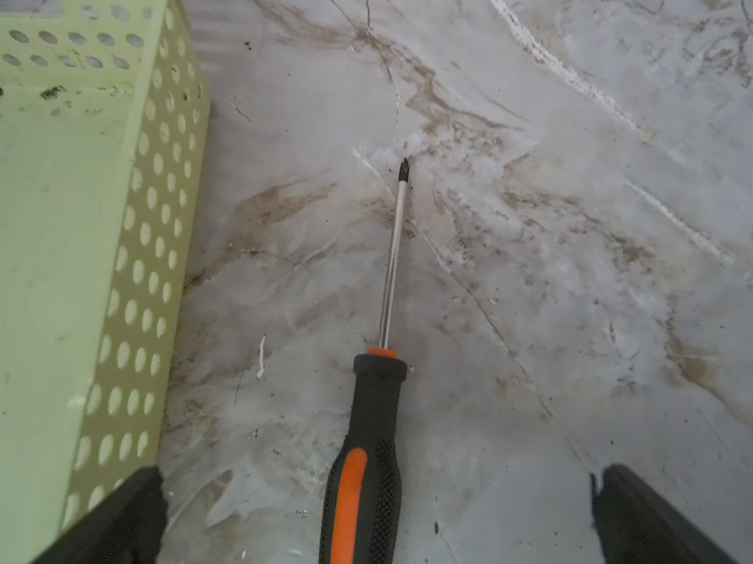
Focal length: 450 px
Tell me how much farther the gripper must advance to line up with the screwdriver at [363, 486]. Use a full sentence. The approach-axis offset between the TCP and the screwdriver at [363, 486] is 5.3 cm.
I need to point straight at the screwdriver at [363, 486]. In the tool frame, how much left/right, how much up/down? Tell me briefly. Go 0.9 cm left and 7.2 cm down.
